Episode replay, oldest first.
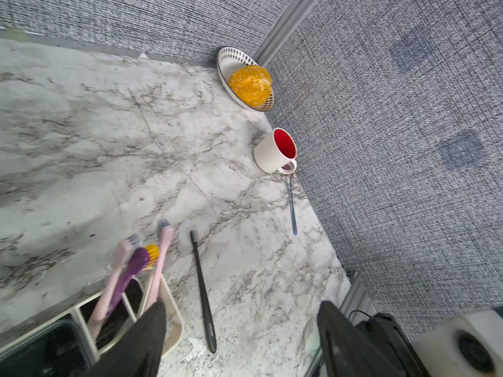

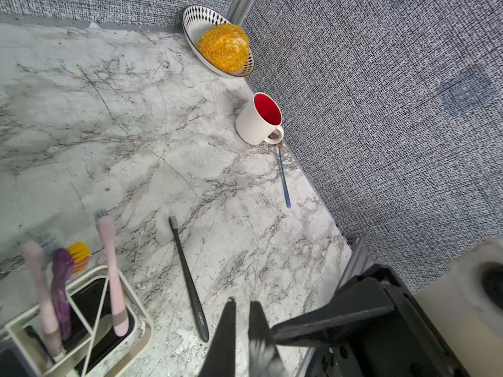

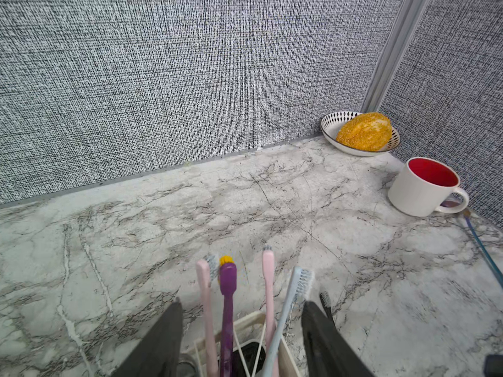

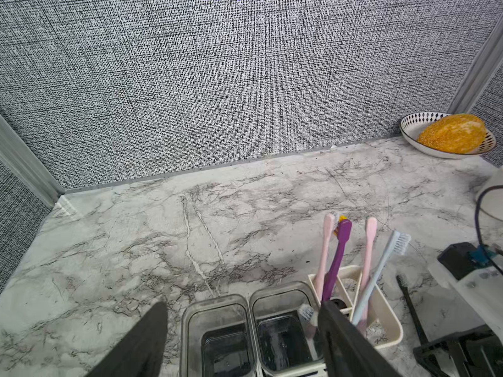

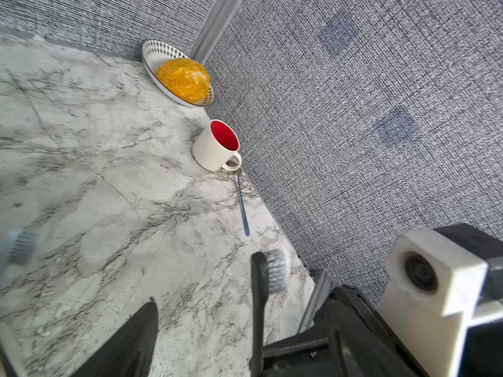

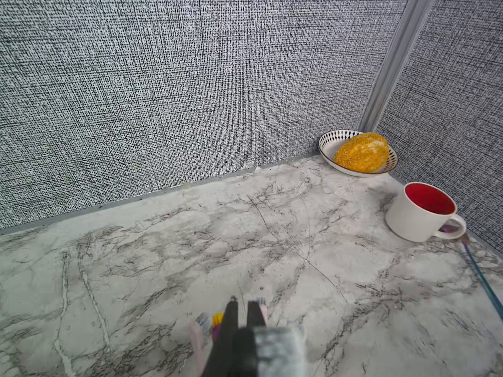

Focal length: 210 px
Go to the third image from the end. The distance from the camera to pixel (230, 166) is 58.0 centimetres.
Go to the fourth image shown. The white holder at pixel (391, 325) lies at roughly 22.9 centimetres from the camera.
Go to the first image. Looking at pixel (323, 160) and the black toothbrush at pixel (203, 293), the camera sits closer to the black toothbrush at pixel (203, 293).
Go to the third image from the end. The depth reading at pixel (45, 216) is 47.6 centimetres.
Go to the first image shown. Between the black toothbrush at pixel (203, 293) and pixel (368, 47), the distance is 63.6 centimetres.
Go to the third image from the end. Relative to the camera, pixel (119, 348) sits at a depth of 6.4 centimetres.
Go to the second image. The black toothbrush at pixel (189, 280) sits 31.3 centimetres from the camera.
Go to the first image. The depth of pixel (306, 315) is 47.2 centimetres.
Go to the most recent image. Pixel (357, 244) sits 41.9 centimetres from the camera.
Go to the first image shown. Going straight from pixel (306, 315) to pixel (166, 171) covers 41.1 centimetres.
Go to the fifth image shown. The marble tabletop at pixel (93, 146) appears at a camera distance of 32.6 centimetres.
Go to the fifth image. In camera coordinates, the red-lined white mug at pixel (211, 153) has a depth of 45.2 centimetres.
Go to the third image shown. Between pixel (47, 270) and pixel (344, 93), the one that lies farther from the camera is pixel (344, 93).
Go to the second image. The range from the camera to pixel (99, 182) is 29.1 centimetres.
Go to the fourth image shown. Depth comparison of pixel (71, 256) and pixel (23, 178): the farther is pixel (23, 178).
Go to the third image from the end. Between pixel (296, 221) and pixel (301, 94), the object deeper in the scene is pixel (301, 94).
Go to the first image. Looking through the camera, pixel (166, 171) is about 37.9 centimetres away.
